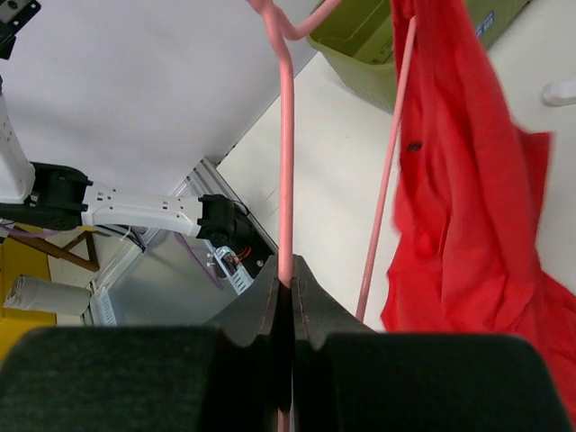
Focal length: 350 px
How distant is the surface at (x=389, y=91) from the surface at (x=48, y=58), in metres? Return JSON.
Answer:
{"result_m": 0.621}
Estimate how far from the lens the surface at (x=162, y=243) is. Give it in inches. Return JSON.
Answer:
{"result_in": 36.8}
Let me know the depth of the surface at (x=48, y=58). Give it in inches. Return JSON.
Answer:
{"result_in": 25.2}
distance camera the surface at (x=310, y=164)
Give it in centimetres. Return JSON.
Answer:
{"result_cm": 76.0}
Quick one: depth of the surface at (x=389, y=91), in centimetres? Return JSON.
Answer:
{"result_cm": 59.8}
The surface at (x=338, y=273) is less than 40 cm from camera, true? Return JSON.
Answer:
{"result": false}
